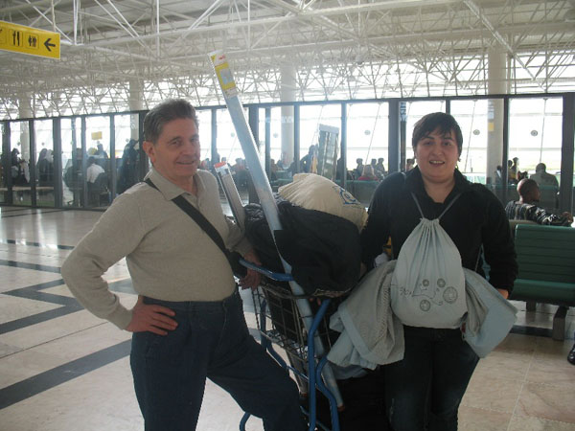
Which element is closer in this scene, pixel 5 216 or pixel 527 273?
pixel 527 273

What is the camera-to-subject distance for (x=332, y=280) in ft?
5.61

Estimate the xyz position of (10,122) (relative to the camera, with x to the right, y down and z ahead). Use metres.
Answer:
(-8.64, -2.91, 17.00)

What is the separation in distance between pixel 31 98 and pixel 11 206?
22.8 metres

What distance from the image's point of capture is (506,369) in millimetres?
3727

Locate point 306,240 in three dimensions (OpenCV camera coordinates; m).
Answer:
(0.06, 0.08, 1.71)

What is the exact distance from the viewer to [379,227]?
6.73 feet

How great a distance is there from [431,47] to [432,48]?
0.42ft

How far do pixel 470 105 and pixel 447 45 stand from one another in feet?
51.7

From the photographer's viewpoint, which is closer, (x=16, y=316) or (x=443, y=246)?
(x=443, y=246)

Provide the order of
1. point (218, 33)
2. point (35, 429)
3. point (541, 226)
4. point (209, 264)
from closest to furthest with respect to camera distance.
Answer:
1. point (209, 264)
2. point (35, 429)
3. point (541, 226)
4. point (218, 33)

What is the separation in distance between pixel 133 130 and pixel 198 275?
43.7 ft

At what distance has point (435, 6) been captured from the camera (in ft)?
57.7

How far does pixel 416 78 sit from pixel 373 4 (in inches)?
576

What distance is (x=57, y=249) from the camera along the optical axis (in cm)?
880

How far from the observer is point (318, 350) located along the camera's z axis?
1955mm

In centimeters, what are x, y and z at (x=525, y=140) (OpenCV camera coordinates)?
(566, -179, 1298)

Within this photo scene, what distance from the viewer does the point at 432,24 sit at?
18703 mm

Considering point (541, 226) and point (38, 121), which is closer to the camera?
point (541, 226)

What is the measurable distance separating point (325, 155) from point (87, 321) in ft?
10.7

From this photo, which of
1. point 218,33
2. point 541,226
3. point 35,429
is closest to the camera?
point 35,429

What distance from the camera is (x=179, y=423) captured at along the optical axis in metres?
1.73

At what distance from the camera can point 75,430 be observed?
9.38 ft
